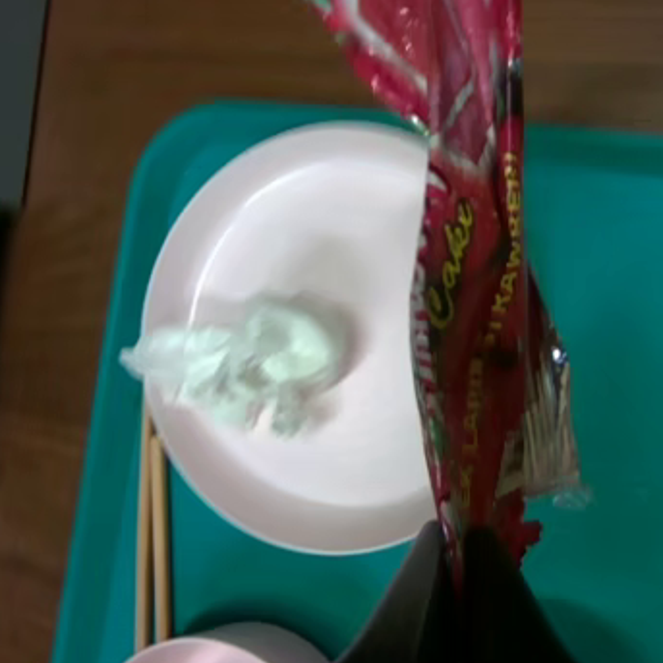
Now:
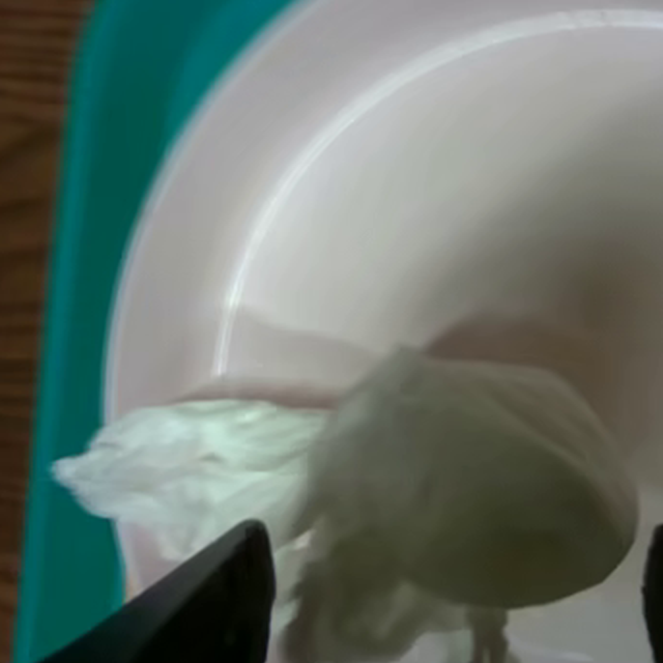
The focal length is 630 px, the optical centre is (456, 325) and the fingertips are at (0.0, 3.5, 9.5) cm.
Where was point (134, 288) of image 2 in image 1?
[154, 280]
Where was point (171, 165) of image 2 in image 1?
[177, 223]
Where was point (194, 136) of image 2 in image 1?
[188, 209]
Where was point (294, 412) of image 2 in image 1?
[224, 334]
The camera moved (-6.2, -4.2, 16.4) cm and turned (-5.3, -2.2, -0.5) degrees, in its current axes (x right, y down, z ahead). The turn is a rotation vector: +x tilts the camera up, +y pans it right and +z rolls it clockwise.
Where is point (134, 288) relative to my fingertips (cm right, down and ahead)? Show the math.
In image 1: (154, 280)
Lens distortion: small
Without the rotation = (154, 280) rotated by (5.3, 2.2, 0.5) degrees = (181, 220)
Shift in y = 220 - 288 = -68 px
Pixels from centre = 220 - 325 = -105 px
Depth = (focal length × move down - pixels from centre × move ahead) / shift = (630 × (-4.2) - (-105) × 16.4) / (-68) = (-2646 - (-1722)) / (-68) = -924 / (-68) = 13.6 cm
Right of the camera = (x - centre x) × depth / focal length = (134 - 456) × 13.6 / 630 = -7.0 cm
Down from the camera = (y - centre y) × depth / focal length = (288 - 325) × 13.6 / 630 = -0.8 cm
From the fingertips = (right, down, depth) - fingertips = (-7.0, -0.8, 13.6) - (0.0, 3.5, 9.5) = (-7.0, -4.3, 4.1) cm
Between the fingers? no
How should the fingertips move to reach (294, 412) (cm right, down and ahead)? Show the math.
In image 1: (224, 334)
Lens distortion: small
Without the rotation = (224, 334) rotated by (5.3, 2.2, 0.5) degrees = (251, 274)
Shift in y = 274 - 412 = -138 px
Pixels from centre = 274 - 325 = -51 px
Depth = (focal length × move down - pixels from centre × move ahead) / shift = (630 × (-4.2) - (-51) × 16.4) / (-138) = (-2646 - (-836.4)) / (-138) = -1809.6 / (-138) = 13.1 cm
Right of the camera = (x - centre x) × depth / focal length = (294 - 456) × 13.1 / 630 = -3.4 cm
Down from the camera = (y - centre y) × depth / focal length = (412 - 325) × 13.1 / 630 = 1.8 cm
From the fingertips = (right, down, depth) - fingertips = (-3.4, 1.8, 13.1) - (0.0, 3.5, 9.5) = (-3.4, -1.7, 3.6) cm
Between the fingers? no
